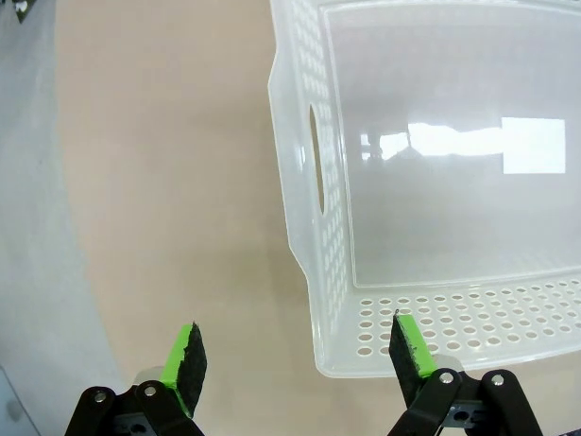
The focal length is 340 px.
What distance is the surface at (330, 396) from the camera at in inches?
Approx. 10.1 in

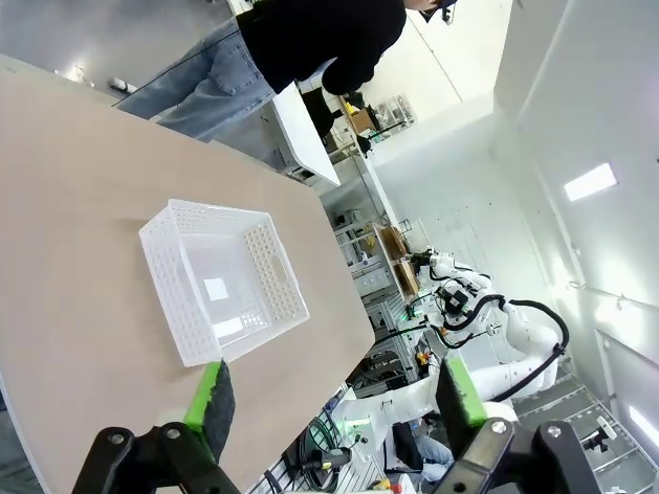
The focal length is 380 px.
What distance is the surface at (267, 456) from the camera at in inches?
Approx. 19.9 in

